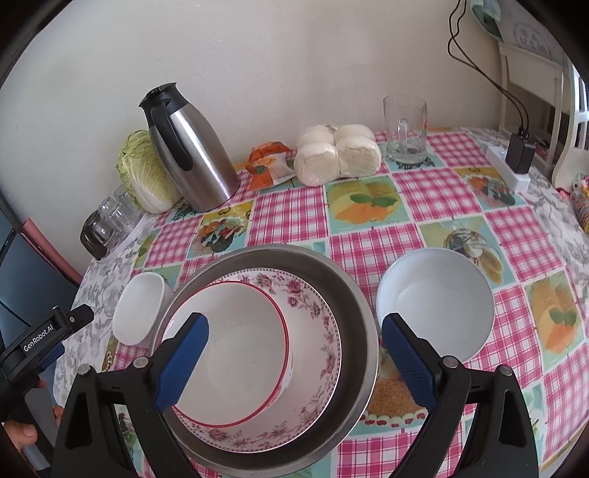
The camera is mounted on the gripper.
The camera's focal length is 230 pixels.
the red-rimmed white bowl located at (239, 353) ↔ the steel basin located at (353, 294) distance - 0.127 meters
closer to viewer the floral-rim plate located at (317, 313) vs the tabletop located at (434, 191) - The floral-rim plate
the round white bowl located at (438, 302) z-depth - 0.184 meters
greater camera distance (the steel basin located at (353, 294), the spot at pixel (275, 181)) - The spot at pixel (275, 181)
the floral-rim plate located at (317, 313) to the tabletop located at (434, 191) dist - 0.269 meters
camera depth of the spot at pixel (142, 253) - 0.428 meters
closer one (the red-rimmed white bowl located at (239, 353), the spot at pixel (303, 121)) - The red-rimmed white bowl located at (239, 353)
